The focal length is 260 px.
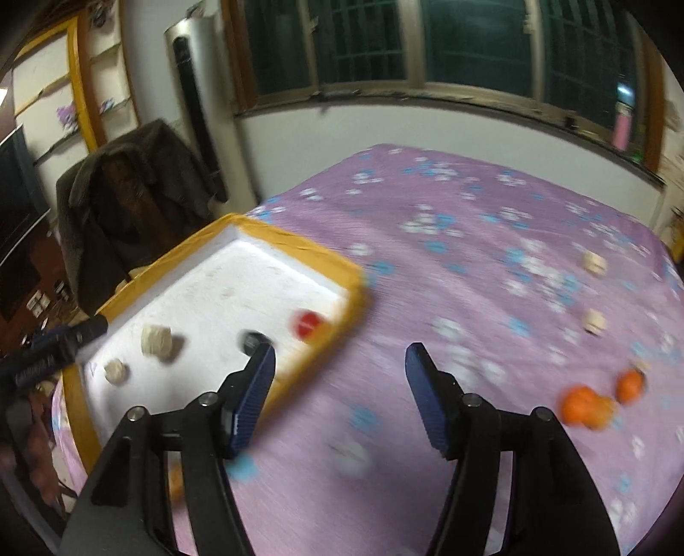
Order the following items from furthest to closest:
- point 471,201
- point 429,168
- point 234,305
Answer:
point 429,168 > point 471,201 > point 234,305

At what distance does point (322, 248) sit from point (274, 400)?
14.8 cm

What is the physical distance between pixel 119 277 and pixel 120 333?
2.187 feet

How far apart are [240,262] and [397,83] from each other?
1295mm

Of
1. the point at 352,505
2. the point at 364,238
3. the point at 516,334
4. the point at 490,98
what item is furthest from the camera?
the point at 490,98

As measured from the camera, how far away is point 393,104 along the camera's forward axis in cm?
103.5

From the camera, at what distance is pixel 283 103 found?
133.1cm

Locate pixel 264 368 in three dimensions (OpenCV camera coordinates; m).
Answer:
(-0.030, 0.035, 0.099)

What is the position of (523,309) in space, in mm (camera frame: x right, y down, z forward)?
(182, 27, 212)

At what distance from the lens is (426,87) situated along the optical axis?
97.2 cm

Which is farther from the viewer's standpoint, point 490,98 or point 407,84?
point 407,84

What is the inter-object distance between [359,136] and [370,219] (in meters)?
1.132

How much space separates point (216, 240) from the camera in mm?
313

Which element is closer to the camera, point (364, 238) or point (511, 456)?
point (511, 456)

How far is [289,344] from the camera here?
221 millimetres

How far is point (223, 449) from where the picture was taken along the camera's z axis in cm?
6.2

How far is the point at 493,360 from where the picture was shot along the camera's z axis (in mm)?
184

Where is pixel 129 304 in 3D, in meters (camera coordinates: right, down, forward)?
(-0.248, 0.026, 0.239)

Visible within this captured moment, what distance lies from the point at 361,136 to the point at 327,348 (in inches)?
52.69

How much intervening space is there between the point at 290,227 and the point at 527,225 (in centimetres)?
34.9

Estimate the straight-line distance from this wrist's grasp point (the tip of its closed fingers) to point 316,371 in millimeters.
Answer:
79

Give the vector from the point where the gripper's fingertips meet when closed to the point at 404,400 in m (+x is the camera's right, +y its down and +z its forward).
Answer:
(0.047, 0.050, 0.046)

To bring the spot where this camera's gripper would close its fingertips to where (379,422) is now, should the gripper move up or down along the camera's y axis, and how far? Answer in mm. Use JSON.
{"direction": "down", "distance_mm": 62}

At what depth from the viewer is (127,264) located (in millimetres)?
704

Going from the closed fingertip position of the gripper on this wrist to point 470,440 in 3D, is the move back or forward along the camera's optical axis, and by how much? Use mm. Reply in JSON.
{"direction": "back", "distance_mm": 72}

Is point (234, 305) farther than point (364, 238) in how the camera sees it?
No
